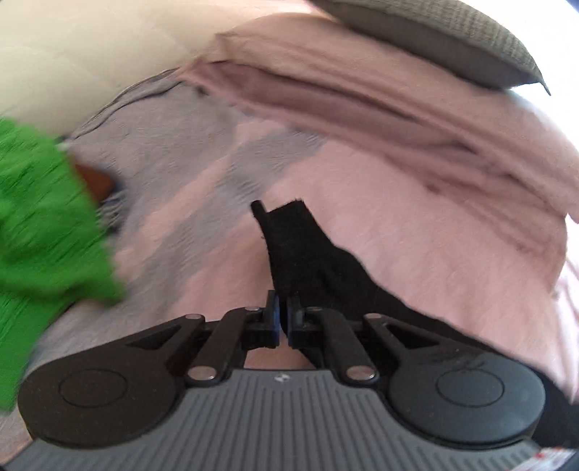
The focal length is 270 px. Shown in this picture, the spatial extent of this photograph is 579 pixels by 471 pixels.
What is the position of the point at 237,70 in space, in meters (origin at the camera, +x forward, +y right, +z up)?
(0.345, -0.071, 0.252)

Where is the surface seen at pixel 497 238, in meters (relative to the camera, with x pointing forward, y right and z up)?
(0.229, 0.230, 0.001)

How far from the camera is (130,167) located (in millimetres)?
249

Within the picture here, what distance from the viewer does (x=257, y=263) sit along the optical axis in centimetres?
18.6

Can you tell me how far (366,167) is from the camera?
0.275 m

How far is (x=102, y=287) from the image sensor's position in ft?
0.510

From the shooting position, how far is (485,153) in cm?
24.5

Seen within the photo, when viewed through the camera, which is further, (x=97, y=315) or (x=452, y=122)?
(x=452, y=122)

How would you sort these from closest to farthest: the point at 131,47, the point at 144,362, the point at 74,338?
the point at 144,362 → the point at 74,338 → the point at 131,47

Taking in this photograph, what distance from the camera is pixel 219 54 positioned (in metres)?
0.347

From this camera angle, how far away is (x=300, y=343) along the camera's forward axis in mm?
100

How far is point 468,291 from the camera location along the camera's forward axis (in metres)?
0.185

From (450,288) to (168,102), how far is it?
1.327 ft

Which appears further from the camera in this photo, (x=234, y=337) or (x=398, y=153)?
(x=398, y=153)

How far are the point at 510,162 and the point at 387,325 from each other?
29.2 centimetres

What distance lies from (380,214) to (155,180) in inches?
8.32

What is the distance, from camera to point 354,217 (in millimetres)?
225

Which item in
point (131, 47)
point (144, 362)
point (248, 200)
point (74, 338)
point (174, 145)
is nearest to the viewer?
point (144, 362)

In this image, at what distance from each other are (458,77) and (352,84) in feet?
0.482

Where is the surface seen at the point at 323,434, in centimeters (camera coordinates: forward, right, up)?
(4.3, 0.8, -3.9)

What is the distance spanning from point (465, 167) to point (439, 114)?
2.72 inches

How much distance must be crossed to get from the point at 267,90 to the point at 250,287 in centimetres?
28.7

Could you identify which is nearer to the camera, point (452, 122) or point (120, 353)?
point (120, 353)
